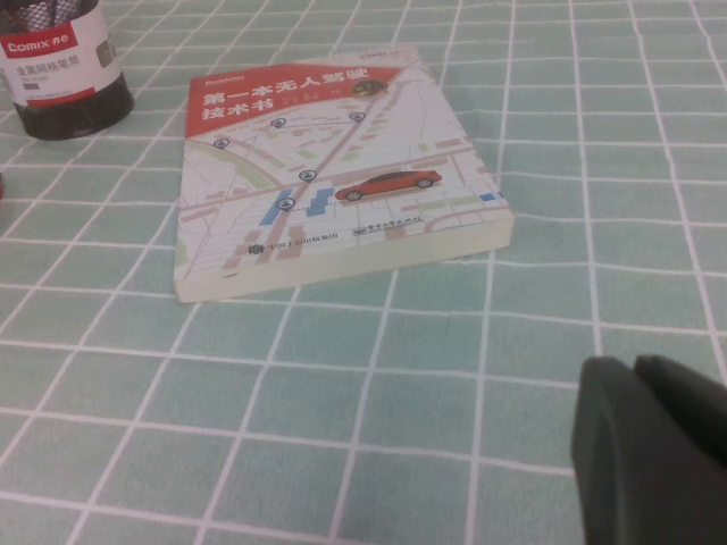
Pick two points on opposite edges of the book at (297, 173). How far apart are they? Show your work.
Physical size ≈ 17.1 cm
Endpoints: (181, 193), (471, 144)
Size in pixels = √((471 - 181)² + (193 - 144)²) = 294 px
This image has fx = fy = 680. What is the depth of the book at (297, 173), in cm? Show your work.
Depth = focal length × physical size / size in pixels = 680 × 17.1 / 294 = 39.6 cm
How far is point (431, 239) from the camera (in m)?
0.342
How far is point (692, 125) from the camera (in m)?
0.425
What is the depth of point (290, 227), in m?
0.359
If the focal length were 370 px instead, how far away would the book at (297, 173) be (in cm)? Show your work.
Depth = focal length × physical size / size in pixels = 370 × 17.1 / 294 = 21.5 cm
